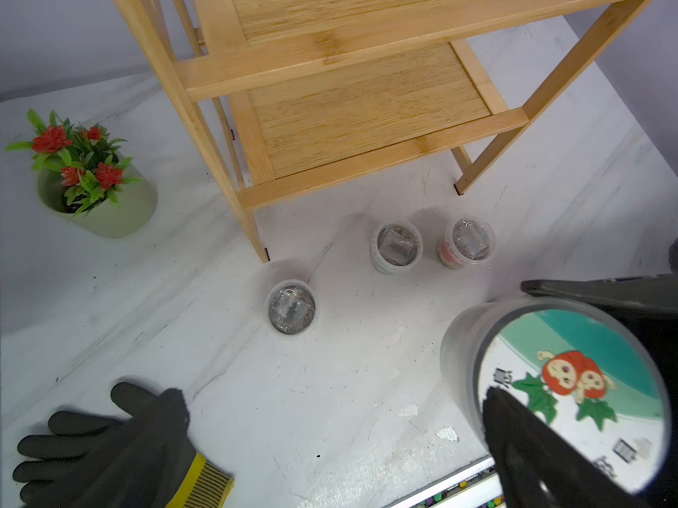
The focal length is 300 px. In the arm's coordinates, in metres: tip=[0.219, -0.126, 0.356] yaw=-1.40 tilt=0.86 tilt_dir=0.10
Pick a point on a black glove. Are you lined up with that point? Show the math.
Black glove: pixel (109, 462)
Where the gripper would land if lowered straight down: (317, 375)
Gap right in the picture ≈ -0.051 m
Gap up in the picture ≈ -0.006 m
Picture right, in the arm's axes = (cos(yaw), sin(yaw)) = (cos(-1.40), sin(-1.40)) = (0.170, -0.985)
Picture up, in the arm's axes = (-sin(yaw), cos(yaw)) = (0.985, 0.170)
Move = gap right * picture right + gap up * picture up = -0.051 * (0.170, -0.985) + (-0.006) * (0.985, 0.170) = (-0.015, 0.049) m
Target = tip + move = (0.219, -0.126) + (-0.015, 0.049) = (0.204, -0.077) m
Distance to move = sqrt((-0.015)^2 + 0.049^2) = 0.051 m
Lined up (within 0.02 m)? 0.051 >= 0.02, so no
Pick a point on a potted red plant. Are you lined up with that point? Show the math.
Potted red plant: pixel (91, 186)
Where the gripper would land if lowered straight down: (317, 375)
Gap right in the picture ≈ -0.265 m
Gap up in the picture ≈ 0.190 m
Picture right, in the arm's axes = (cos(yaw), sin(yaw)) = (cos(-1.40), sin(-1.40)) = (0.170, -0.985)
Picture up, in the arm's axes = (-sin(yaw), cos(yaw)) = (0.985, 0.170)
Move = gap right * picture right + gap up * picture up = -0.265 * (0.170, -0.985) + 0.190 * (0.985, 0.170) = (0.142, 0.293) m
Target = tip + move = (0.219, -0.126) + (0.142, 0.293) = (0.361, 0.167) m
Distance to move = sqrt(0.142^2 + 0.293^2) = 0.326 m
Lined up (within 0.02 m)? 0.326 >= 0.02, so no
